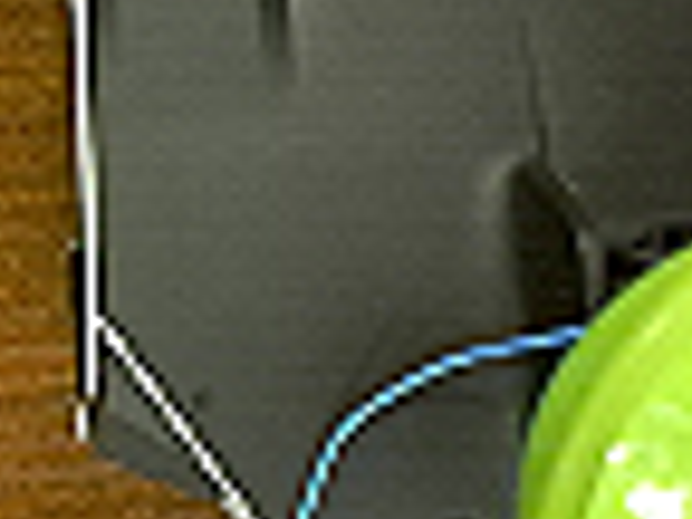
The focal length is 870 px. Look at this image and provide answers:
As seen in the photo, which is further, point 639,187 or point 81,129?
point 639,187

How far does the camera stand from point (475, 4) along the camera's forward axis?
45.4 cm

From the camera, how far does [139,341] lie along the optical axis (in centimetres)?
41.2

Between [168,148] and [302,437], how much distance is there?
0.152 metres

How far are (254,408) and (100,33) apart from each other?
0.643 feet

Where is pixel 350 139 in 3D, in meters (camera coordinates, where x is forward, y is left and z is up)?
(0.435, -0.002, 0.061)

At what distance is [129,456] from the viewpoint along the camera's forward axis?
1.379 feet

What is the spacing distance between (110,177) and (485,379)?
0.674 ft

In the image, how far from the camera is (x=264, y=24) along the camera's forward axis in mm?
435

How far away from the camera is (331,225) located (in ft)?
1.405

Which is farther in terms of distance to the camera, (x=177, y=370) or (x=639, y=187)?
(x=639, y=187)

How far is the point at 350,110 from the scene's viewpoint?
437 millimetres

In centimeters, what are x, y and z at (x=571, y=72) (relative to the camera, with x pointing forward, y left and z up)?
(49.5, -13.0, 10.8)

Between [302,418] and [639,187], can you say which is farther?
[639,187]

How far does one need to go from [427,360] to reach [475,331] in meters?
0.028

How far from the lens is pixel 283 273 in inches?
16.62

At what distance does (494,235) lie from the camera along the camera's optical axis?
43.7 cm

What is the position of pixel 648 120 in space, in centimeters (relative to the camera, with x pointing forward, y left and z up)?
(49.9, -17.5, 8.1)

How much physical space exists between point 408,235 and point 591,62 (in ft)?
0.544

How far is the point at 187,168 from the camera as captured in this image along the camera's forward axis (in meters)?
0.422
